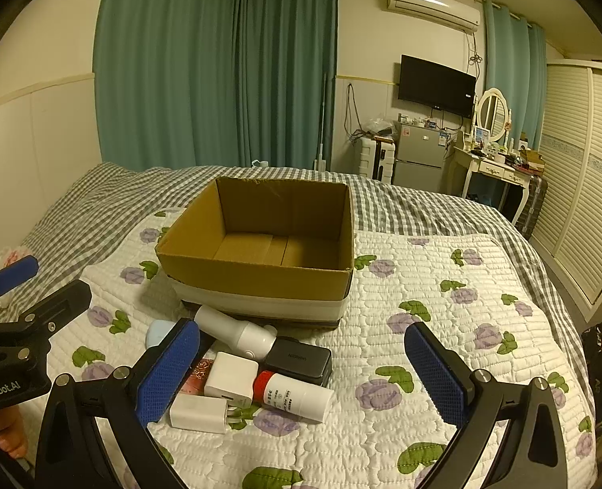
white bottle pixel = 236,332
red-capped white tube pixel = 293,394
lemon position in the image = No lemon in this image.
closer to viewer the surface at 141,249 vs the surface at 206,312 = The surface at 206,312.
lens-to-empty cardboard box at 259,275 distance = 23.8 centimetres.
